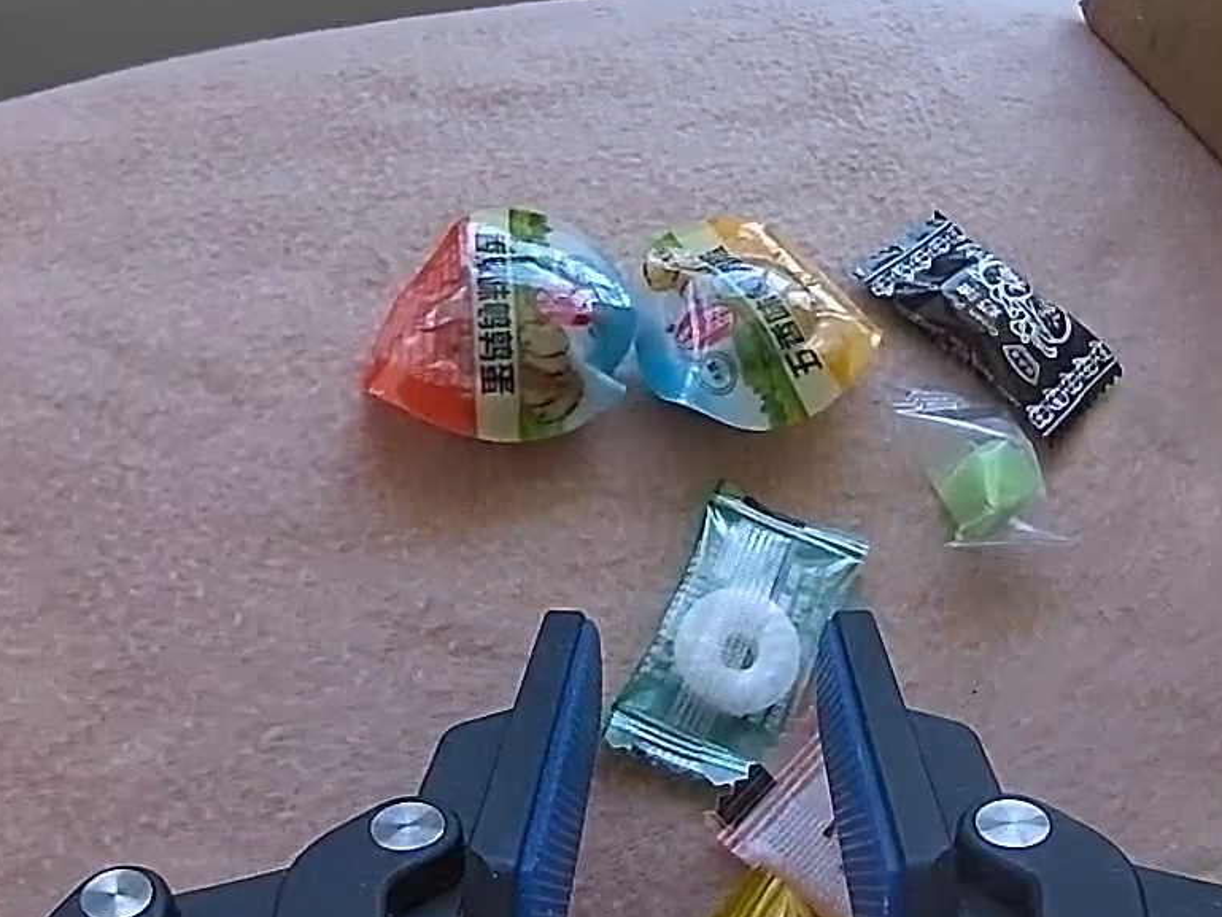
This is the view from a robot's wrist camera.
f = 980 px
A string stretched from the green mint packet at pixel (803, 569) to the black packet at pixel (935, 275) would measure 7.1 cm.
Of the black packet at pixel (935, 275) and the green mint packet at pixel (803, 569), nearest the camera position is the green mint packet.
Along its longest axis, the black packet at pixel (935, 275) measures 5.0 cm.
